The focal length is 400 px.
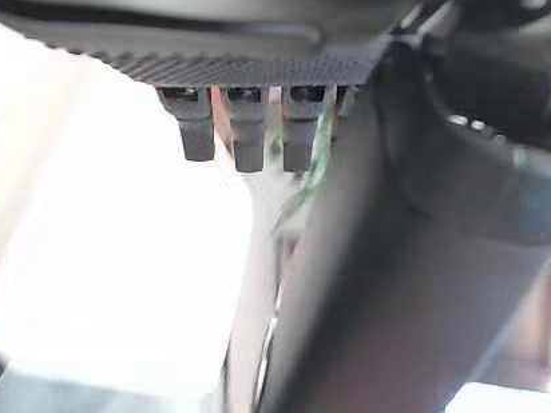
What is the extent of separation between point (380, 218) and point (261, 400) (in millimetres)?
54

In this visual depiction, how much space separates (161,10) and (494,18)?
0.045 metres

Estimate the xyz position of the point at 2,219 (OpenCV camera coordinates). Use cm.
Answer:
(-15.5, 0.7, 23.3)

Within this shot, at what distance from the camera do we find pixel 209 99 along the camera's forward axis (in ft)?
0.453

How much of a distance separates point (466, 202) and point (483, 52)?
2.0 centimetres

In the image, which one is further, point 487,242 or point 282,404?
point 282,404

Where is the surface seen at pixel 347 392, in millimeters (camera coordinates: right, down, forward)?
(12, 31, 70)

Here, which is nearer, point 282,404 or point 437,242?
point 437,242

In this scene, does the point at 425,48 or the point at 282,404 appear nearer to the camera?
the point at 425,48

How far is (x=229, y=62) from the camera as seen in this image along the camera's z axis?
73 millimetres

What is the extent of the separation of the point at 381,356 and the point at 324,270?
0.016 m

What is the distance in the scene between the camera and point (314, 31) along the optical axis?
2.33 inches

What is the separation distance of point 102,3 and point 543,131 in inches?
2.52

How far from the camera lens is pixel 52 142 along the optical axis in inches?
9.89

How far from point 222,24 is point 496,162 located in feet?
0.138

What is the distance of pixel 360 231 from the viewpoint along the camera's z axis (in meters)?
0.055

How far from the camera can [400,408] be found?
70 mm

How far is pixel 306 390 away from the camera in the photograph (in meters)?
0.073

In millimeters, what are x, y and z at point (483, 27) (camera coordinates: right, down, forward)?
(27, -23, 51)

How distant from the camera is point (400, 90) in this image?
0.170 ft

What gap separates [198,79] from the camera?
0.085m
